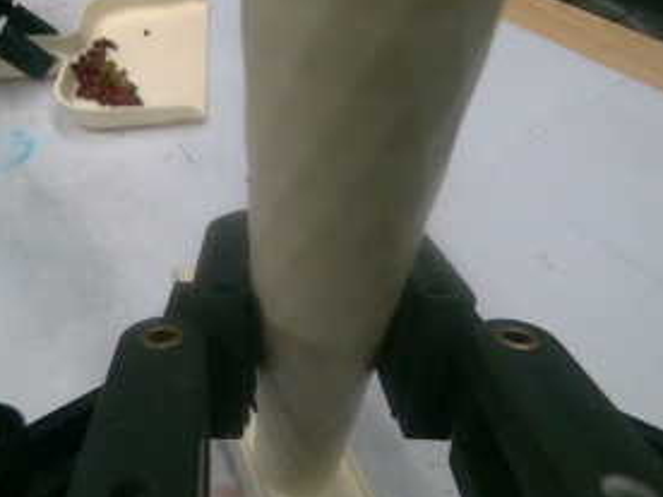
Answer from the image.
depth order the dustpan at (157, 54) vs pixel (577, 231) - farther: the dustpan at (157, 54)
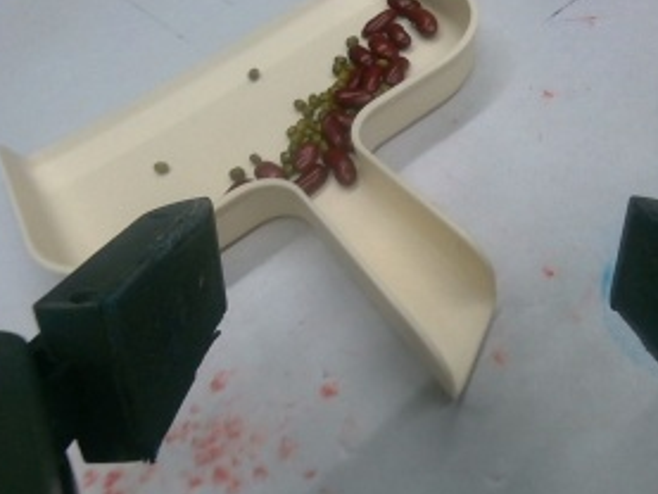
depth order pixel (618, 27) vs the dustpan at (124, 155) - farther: the dustpan at (124, 155)
